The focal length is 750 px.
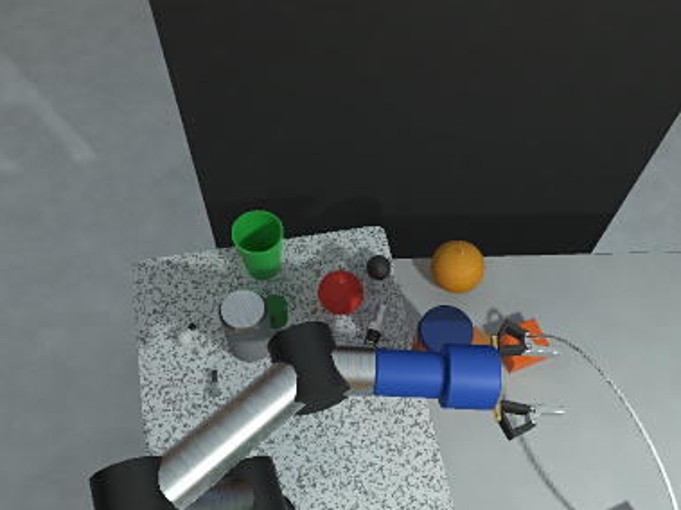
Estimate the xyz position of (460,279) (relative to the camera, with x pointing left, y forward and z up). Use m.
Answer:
(-0.183, 1.123, -0.037)

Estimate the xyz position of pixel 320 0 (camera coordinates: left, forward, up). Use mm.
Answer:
(26, 1059, 353)

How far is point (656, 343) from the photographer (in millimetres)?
1142

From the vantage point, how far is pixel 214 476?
0.730 meters

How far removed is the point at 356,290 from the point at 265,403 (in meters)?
0.385

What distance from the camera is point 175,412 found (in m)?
1.085

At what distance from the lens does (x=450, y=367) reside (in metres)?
0.796

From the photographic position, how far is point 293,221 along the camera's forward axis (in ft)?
5.128

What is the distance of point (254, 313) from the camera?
102.8 centimetres

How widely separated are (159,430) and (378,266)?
1.307 ft

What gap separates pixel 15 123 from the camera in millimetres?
2131

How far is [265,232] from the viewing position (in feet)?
3.828

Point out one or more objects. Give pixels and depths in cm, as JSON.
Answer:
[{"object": "cup", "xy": [259, 237], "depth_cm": 117.9}, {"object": "can", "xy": [247, 324], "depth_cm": 102.0}]

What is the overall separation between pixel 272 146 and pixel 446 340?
0.537 m
